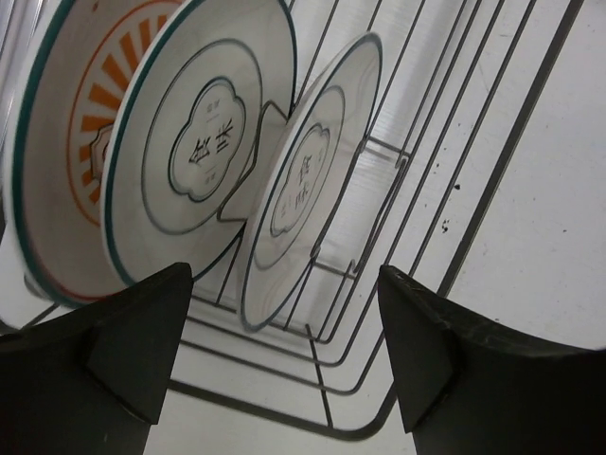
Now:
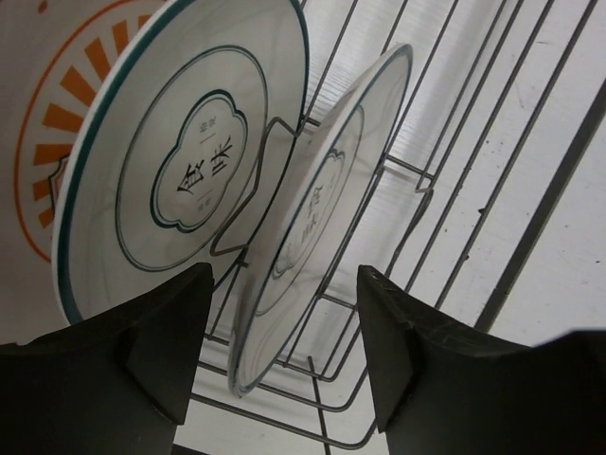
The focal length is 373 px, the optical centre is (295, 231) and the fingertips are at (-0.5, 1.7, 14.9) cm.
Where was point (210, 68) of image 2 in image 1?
[215, 58]
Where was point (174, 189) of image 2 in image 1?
[186, 160]
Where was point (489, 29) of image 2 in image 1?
[453, 24]
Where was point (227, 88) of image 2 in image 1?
[228, 75]
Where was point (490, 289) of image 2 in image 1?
[451, 256]
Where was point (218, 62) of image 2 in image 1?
[220, 53]
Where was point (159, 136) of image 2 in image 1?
[175, 114]
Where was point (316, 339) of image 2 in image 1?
[312, 309]
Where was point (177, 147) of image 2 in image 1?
[189, 123]
